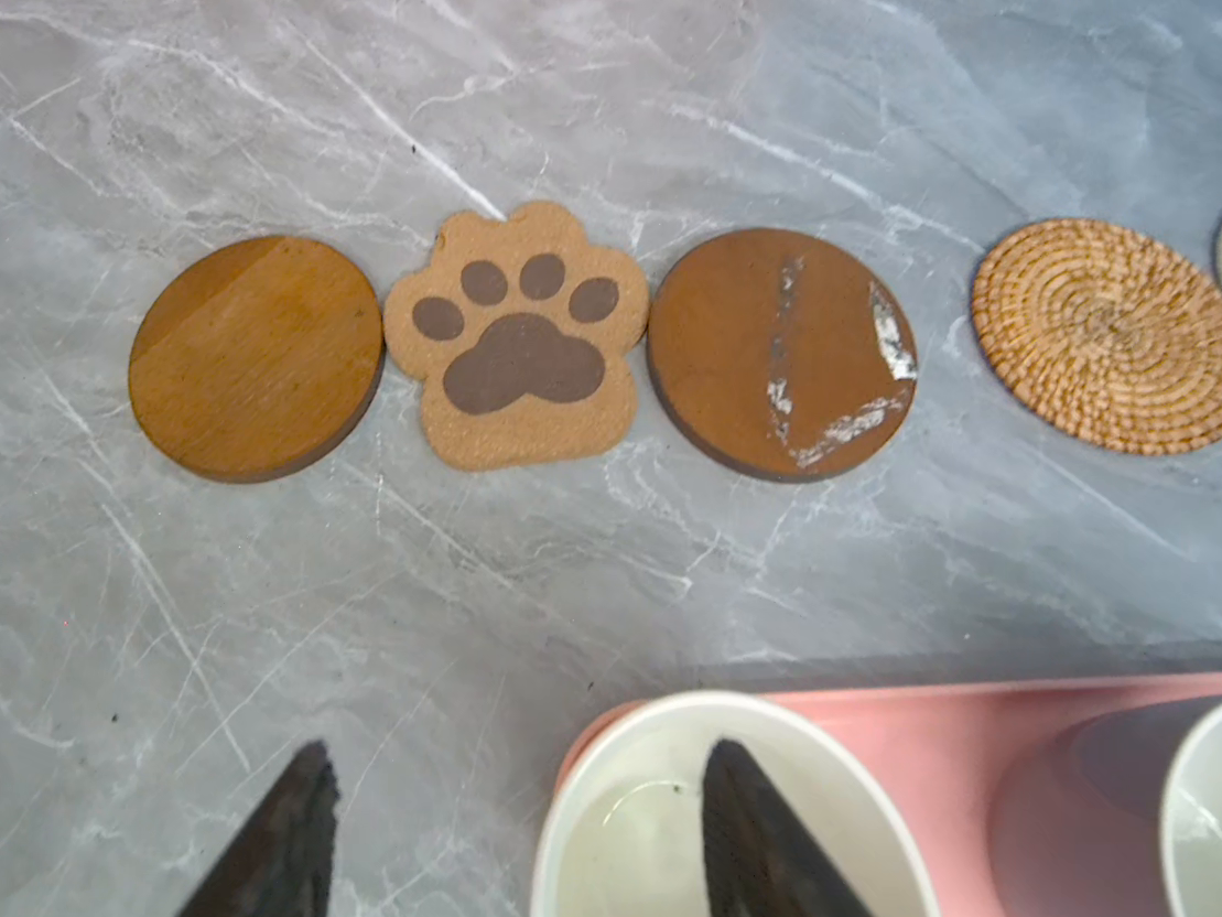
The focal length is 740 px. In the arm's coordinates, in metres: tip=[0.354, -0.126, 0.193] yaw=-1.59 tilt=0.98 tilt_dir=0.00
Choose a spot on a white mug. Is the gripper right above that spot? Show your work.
White mug: pixel (622, 871)
Spot straight below the gripper: (525, 806)
Gap right in the picture ≈ 0.031 m
Gap up in the picture ≈ -0.017 m
Picture right, in the arm's axes = (cos(yaw), sin(yaw)) = (cos(-1.59), sin(-1.59)) = (-0.019, -1.000)
Picture up, in the arm's axes = (-sin(yaw), cos(yaw)) = (1.000, -0.019)
Move = gap right × picture right + gap up × picture up = 0.031 × (-0.019, -1.000) + (-0.017) × (1.000, -0.019) = (-0.018, -0.031) m
Target = tip + move = (0.354, -0.126) + (-0.018, -0.031) = (0.336, -0.157) m
Length of the move = √((-0.018)² + (-0.031)²) = 0.036 m
Lined up (within 0.02 m)? 0.036 ≥ 0.02, so no
